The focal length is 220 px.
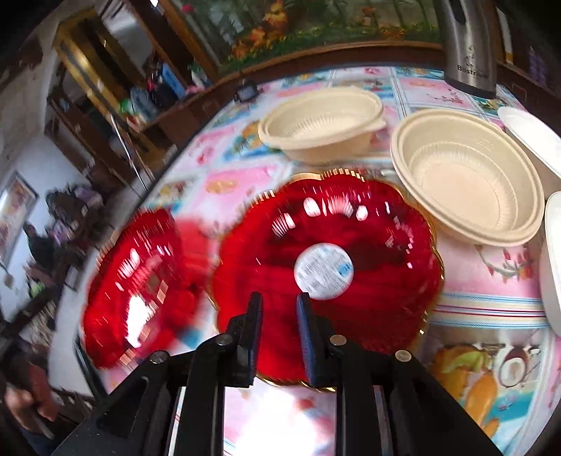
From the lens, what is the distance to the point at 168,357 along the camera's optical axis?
0.066 metres

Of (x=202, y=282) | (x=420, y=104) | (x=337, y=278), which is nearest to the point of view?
(x=337, y=278)

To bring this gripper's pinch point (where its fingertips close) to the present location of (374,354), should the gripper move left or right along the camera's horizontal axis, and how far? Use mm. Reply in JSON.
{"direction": "right", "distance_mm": 37}

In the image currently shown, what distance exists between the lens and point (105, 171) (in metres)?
2.676

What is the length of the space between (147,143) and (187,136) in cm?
68.5

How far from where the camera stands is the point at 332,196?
0.541ft

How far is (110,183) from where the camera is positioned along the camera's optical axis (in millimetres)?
2955

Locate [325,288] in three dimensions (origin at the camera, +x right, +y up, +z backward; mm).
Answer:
(35, -33, -149)

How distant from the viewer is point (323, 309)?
140 mm

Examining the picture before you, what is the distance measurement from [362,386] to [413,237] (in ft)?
0.354

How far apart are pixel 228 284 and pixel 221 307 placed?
0.064 ft

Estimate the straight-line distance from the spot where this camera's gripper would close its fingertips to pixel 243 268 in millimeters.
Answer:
53

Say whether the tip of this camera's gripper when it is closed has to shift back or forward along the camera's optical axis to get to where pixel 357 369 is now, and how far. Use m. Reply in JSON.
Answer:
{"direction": "back", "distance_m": 0.069}

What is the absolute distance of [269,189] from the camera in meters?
0.233

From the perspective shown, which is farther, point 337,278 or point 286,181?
point 286,181

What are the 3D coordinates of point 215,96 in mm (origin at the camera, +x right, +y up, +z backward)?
(-426, 1001, -1186)

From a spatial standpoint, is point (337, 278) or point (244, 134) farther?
point (244, 134)

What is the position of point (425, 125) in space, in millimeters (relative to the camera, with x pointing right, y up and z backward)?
(137, 108, -142)

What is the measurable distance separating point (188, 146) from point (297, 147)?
37.2 centimetres

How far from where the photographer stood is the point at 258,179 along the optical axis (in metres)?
0.252

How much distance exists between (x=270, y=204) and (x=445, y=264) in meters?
0.148

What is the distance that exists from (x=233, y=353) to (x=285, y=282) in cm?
9.3

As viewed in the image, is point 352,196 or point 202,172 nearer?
point 352,196

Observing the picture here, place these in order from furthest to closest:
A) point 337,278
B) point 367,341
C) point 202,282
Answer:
point 202,282 > point 337,278 > point 367,341

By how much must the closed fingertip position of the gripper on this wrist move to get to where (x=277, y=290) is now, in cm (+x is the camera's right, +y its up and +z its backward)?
(-0.1, 0.0, -3.2)

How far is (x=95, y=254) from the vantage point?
2.253 metres

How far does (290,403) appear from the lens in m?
0.114
